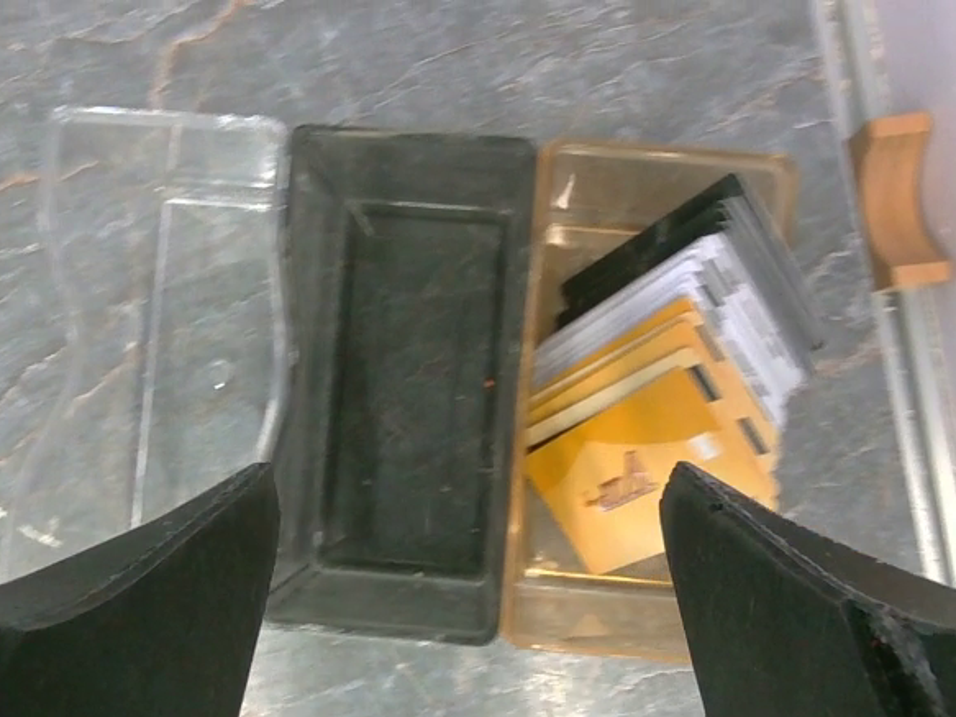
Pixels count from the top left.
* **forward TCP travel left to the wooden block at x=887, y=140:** 20.4 cm
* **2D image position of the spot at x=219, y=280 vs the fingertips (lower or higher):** higher
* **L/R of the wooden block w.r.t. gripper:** right
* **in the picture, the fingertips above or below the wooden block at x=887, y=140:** below
